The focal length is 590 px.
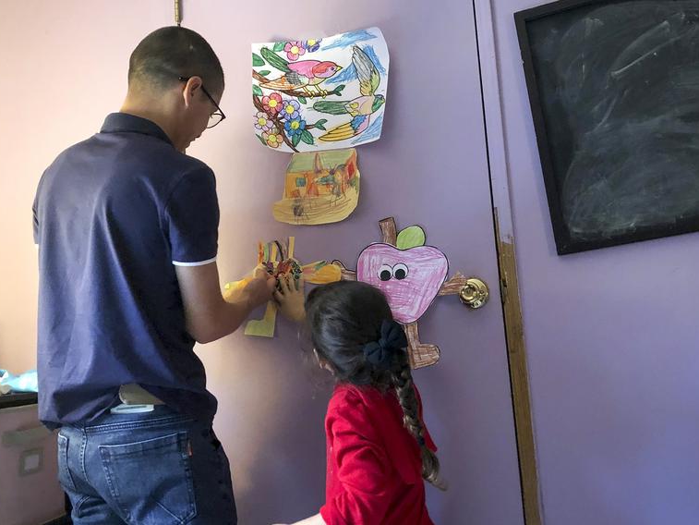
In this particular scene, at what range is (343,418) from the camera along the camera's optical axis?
3.28 ft

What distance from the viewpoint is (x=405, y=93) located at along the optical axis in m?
1.30

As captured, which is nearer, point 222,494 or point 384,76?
point 222,494

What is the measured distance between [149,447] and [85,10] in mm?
1234

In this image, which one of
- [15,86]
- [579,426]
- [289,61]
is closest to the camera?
[579,426]

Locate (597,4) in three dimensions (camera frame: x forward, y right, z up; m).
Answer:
(1.18, 0.51, 0.53)

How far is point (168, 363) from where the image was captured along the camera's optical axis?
0.93 metres

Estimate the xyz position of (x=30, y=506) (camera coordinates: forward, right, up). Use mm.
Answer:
(1355, -713, -546)

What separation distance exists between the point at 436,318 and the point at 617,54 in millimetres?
649

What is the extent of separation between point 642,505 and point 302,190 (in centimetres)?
94

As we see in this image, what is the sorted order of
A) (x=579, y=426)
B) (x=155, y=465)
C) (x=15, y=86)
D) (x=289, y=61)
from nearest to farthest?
(x=155, y=465)
(x=579, y=426)
(x=289, y=61)
(x=15, y=86)

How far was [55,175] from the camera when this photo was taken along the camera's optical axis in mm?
1017

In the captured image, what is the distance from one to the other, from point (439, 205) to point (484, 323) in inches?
10.5

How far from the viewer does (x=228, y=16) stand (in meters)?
1.45

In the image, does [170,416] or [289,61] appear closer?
[170,416]

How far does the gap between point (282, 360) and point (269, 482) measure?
28cm

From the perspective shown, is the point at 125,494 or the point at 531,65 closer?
the point at 125,494

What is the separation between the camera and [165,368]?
0.92m

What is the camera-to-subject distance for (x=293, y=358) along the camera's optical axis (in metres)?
1.33

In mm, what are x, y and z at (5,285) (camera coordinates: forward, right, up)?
(1617, -918, -60)

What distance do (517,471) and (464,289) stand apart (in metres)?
0.38

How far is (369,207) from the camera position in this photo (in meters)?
1.30

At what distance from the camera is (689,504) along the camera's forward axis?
107cm
